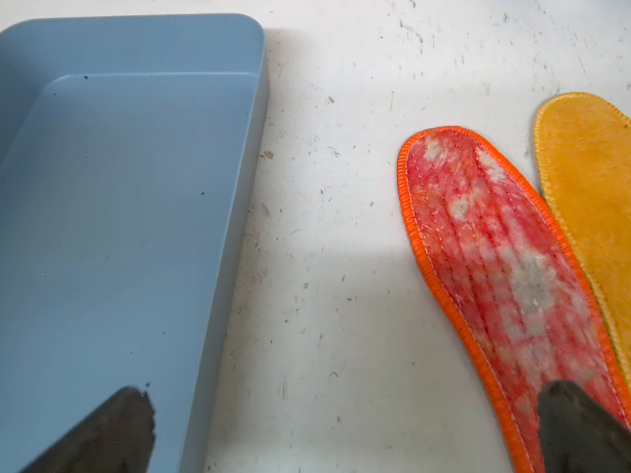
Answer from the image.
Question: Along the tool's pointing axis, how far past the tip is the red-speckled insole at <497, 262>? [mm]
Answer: 105 mm

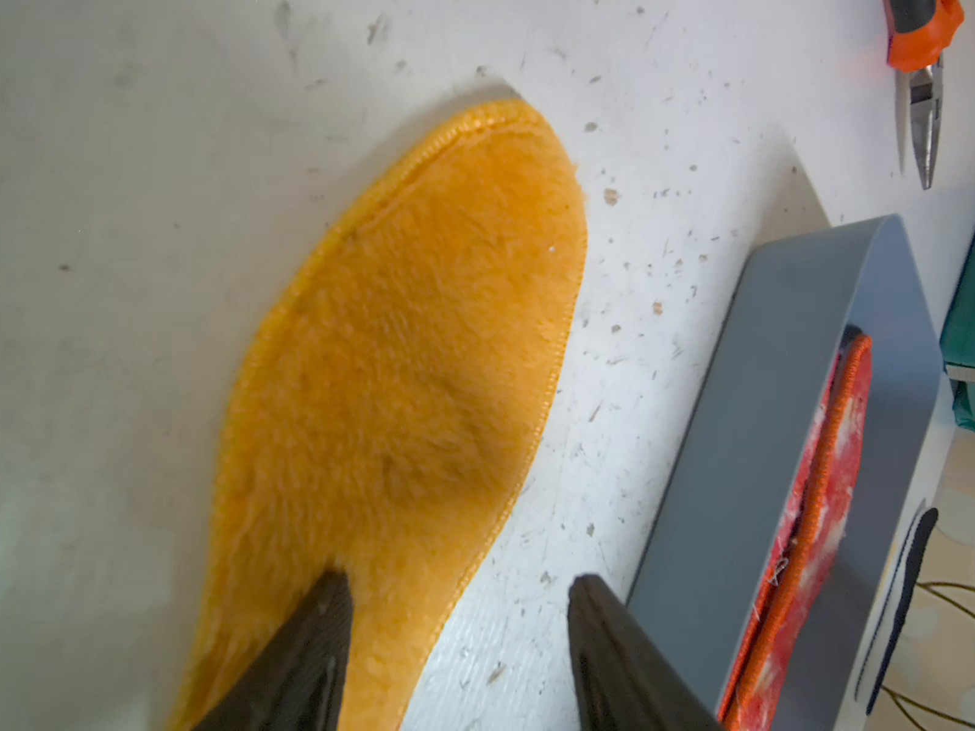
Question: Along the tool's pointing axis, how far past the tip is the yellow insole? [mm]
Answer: 19 mm

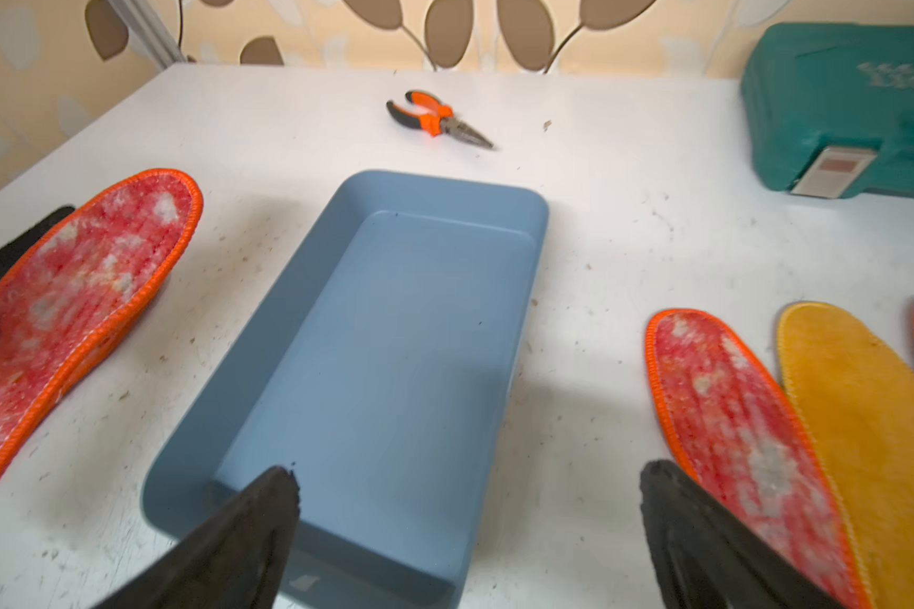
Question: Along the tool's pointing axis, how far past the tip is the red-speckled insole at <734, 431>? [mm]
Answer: 89 mm

